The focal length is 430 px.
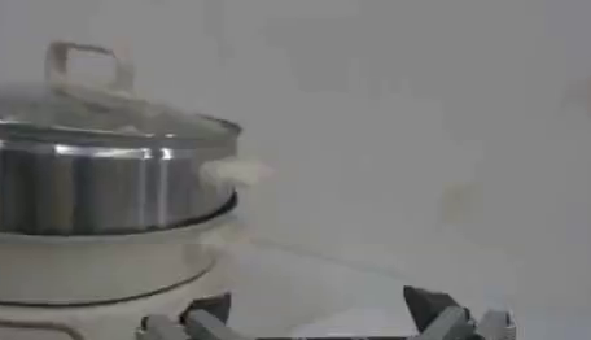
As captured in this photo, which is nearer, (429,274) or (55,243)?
(55,243)

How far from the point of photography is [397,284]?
62.9 centimetres

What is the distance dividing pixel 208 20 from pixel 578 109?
55.2cm

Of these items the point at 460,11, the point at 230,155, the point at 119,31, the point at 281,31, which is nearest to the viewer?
the point at 230,155

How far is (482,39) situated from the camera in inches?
22.86

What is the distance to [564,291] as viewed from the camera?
1.952 feet

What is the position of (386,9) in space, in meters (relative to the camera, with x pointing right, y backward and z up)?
(0.127, -0.610, 0.221)

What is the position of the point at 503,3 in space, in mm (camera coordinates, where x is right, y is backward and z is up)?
(271, -568, 216)

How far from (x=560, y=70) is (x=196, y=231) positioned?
0.507 metres

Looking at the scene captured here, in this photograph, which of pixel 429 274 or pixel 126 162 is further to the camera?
pixel 429 274

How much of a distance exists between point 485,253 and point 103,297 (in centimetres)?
52.0

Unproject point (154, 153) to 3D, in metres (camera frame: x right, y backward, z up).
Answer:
(-0.103, -0.319, 0.011)

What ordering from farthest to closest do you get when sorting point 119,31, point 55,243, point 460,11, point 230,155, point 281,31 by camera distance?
point 119,31
point 281,31
point 460,11
point 230,155
point 55,243

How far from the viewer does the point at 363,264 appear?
66.7 centimetres

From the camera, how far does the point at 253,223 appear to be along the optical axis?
2.331 ft

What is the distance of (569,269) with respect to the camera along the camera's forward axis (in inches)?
23.18

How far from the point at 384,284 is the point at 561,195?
27.4 centimetres

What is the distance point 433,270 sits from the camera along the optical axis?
64.1cm

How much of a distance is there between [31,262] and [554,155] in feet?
1.995

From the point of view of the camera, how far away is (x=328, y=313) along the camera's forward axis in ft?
1.729

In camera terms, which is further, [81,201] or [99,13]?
[99,13]

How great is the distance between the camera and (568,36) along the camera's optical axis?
0.552 m

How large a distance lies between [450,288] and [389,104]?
292mm
